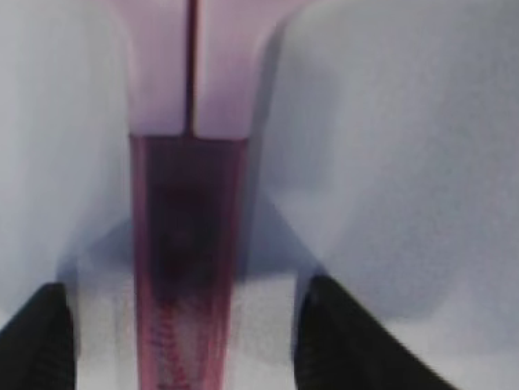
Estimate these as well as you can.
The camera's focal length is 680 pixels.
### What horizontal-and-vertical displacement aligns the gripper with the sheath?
Needs 0.001 m to the right and 0.010 m up to point at the sheath.

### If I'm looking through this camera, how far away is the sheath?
Maybe 0.112 m.

